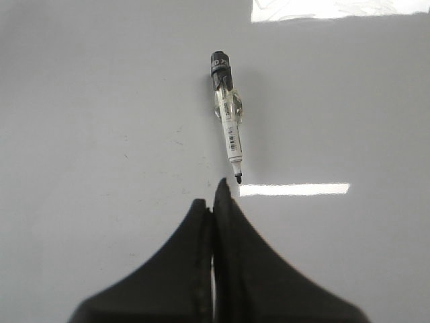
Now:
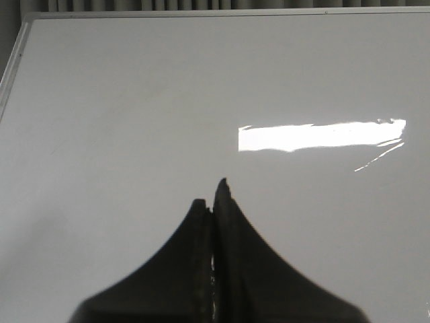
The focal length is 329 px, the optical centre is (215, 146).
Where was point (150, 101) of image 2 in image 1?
out of view
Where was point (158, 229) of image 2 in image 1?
[159, 19]
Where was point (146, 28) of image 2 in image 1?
out of view
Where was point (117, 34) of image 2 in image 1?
out of view
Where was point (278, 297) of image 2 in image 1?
on the gripper
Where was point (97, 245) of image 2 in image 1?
[87, 35]
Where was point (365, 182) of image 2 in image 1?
out of view
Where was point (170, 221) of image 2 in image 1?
[173, 10]
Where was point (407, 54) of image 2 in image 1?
out of view
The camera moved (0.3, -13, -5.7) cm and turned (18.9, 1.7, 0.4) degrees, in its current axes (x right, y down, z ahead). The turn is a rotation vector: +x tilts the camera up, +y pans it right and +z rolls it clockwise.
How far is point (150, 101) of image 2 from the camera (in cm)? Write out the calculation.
Same point in image 1: out of view, so can't triangulate
Depth by eye ≈ 55.5 cm
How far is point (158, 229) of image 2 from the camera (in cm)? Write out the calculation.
Same point in image 1: (159, 19)
Lens distortion: small
Without the rotation = (159, 19) rotated by (-18.9, -1.7, -0.4) degrees = (152, 133)
Disparity in y = 133 - 229 = -96 px
Pixels from centre = 133 - 146 = -13 px
Depth = (focal length · move down - pixels from centre · move ahead) / disparity = (329 · (-13) - (-13) · (-5.7)) / (-96) = (-4277 - 74.1) / (-96) = -4351.1 / (-96) = 45.3 cm
